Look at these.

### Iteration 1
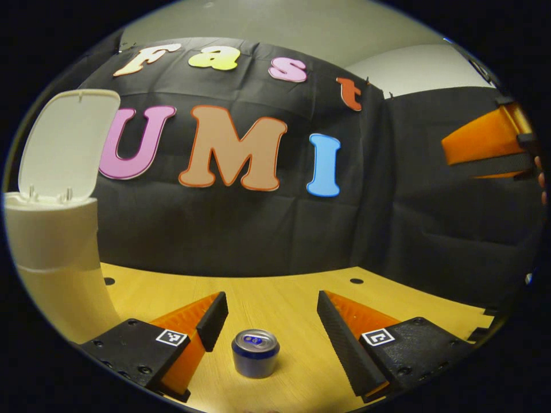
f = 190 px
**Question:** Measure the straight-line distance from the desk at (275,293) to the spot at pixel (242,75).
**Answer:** About 90 cm, straight-line.


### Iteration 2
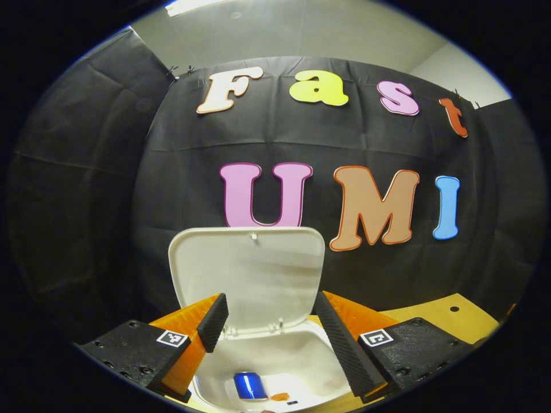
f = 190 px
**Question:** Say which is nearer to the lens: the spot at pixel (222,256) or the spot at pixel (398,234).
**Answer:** The spot at pixel (222,256), it seems.

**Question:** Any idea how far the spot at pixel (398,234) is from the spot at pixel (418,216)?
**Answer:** They're about 11 cm apart.

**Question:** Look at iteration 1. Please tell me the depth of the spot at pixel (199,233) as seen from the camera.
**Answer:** Estimated at 54 cm.

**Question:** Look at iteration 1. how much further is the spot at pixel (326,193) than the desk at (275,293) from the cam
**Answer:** The spot at pixel (326,193) sits 19 cm further back.


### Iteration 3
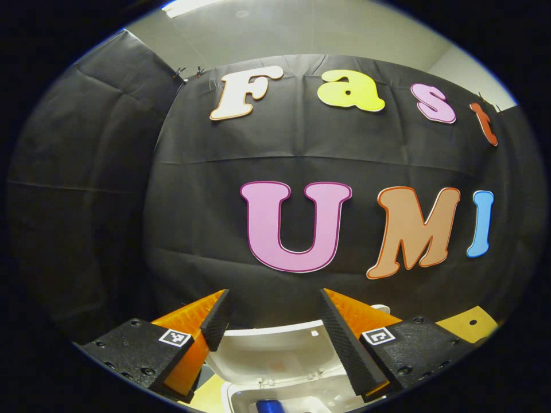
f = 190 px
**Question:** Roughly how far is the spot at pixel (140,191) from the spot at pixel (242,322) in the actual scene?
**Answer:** My estimate is 66 cm.

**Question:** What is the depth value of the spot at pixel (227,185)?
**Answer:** 53 cm.

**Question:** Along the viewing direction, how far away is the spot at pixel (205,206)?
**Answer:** That's 55 cm.

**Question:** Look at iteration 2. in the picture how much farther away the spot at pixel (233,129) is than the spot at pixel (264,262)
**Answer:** 39 cm behind.

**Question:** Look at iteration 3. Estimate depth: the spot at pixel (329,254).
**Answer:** That's 47 cm.

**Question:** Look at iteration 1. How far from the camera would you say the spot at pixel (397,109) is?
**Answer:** Looks like 70 cm.

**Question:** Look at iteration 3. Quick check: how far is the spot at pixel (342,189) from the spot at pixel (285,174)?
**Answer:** About 16 cm.

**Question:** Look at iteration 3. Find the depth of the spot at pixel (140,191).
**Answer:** Looks like 52 cm.

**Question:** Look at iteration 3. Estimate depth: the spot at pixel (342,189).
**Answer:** 46 cm.

